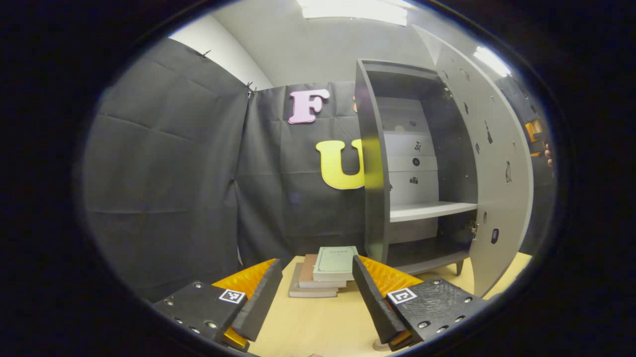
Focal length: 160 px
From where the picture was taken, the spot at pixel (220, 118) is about 31 in away.
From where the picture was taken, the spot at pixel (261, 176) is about 36 in away.
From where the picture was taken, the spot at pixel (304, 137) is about 38 in away.
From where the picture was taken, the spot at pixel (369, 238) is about 23 in away.
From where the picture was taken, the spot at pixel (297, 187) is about 36 in away.
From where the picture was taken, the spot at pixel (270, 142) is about 38 in away.
